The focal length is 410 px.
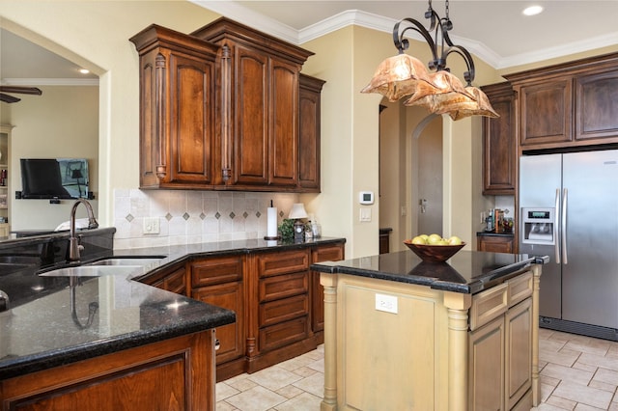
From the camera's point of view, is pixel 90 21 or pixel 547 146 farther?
pixel 547 146

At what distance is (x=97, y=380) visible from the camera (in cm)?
95

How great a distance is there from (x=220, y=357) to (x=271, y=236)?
1.15 metres

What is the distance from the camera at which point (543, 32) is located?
14.2 ft

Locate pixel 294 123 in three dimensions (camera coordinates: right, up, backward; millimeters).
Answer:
(-133, 733, -3648)

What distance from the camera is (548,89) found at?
4.22 metres

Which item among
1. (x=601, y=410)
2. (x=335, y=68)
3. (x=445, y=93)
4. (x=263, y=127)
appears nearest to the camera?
(x=445, y=93)

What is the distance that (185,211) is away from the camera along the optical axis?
338cm

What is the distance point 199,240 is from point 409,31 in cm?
299

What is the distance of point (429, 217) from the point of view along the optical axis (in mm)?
6312

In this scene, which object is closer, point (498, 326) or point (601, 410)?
point (498, 326)

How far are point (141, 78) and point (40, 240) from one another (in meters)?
1.47

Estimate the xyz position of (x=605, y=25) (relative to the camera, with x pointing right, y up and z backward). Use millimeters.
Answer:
(3014, 1828, -4172)

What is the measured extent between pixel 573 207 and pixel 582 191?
17cm

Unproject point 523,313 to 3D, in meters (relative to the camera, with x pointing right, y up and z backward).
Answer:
(1.27, -0.63, -2.42)

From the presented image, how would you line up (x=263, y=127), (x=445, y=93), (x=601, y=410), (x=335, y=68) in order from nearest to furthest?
(x=445, y=93)
(x=601, y=410)
(x=263, y=127)
(x=335, y=68)

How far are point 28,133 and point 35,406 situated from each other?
6.10 m

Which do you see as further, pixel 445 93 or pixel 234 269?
pixel 234 269

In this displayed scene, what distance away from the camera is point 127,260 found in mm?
2625

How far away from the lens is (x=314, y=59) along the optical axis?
418 centimetres

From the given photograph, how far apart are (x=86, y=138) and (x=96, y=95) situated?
2.03 feet

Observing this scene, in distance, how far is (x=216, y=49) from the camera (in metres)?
3.15

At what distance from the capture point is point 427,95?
7.26 ft
